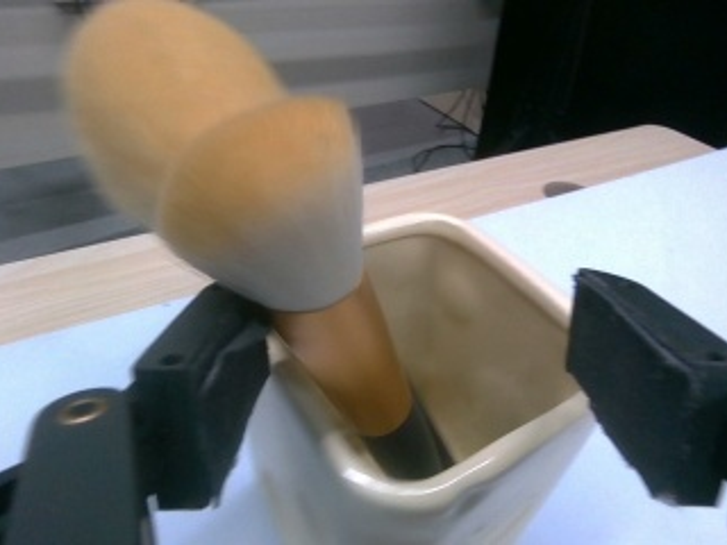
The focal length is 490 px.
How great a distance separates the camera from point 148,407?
0.066m

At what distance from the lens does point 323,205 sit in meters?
0.064

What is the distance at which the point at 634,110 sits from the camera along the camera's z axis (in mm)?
1281

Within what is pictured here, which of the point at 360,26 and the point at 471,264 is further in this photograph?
the point at 360,26

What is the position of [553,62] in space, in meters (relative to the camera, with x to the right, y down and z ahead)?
(0.515, -0.570, 1.324)

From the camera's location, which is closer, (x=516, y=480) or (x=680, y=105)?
(x=516, y=480)

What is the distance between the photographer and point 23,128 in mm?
1115

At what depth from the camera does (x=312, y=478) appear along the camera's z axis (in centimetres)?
11.0

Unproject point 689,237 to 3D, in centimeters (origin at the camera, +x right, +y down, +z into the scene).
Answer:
(24.8, -2.7, 36.9)

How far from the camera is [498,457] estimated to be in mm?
98

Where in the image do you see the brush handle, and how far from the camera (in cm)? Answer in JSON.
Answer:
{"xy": [348, 350], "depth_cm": 8.3}

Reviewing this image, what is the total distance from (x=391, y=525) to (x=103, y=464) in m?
0.060

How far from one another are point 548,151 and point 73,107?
1.636 ft

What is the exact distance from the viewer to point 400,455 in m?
0.095

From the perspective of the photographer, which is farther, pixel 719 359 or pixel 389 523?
pixel 389 523

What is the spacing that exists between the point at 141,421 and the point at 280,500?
0.104 meters

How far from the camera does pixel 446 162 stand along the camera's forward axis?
192.2cm

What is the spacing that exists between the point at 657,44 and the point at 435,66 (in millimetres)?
707

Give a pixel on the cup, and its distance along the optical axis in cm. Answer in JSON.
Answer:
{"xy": [491, 466], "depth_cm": 9.6}
